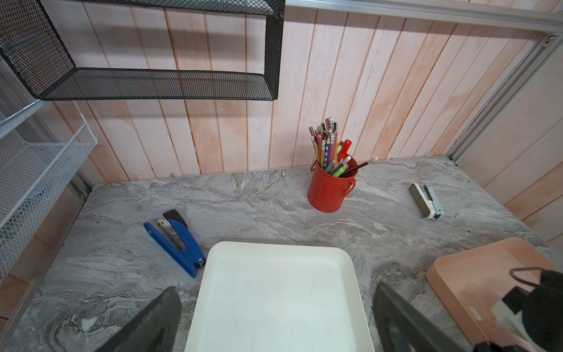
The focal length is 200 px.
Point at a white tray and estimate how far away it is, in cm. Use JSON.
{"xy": [274, 249], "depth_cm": 38.8}
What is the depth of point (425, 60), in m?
0.491
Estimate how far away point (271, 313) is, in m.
0.332
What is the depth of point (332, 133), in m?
0.382
